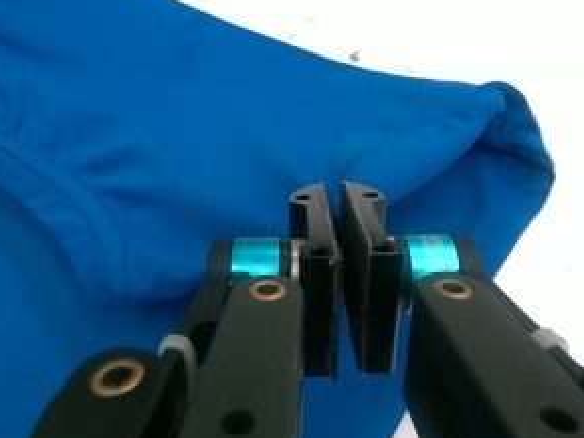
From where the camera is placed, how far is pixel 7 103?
0.208 m

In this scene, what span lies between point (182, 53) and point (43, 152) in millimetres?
81

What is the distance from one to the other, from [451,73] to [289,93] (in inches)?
3.59

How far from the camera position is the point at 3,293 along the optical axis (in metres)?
0.181

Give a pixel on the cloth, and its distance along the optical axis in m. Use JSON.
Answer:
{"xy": [112, 134], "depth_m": 0.195}

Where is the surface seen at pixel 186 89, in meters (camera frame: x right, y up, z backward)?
(-0.050, 0.061, -0.209)

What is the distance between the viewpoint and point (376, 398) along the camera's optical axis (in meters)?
0.126

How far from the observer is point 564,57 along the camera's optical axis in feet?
0.741

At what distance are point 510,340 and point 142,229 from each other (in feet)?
0.462

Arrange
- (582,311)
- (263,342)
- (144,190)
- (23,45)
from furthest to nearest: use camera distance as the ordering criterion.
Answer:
(23,45)
(144,190)
(582,311)
(263,342)

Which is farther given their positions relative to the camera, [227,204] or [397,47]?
[397,47]

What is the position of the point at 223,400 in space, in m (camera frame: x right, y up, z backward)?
(-0.008, -0.021, -0.051)

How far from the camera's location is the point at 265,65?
0.695 feet

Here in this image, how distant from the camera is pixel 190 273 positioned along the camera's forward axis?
0.155 m

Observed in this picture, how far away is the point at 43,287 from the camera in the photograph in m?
0.180

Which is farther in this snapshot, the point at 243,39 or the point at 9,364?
the point at 243,39

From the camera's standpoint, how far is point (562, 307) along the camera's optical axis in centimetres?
15.3
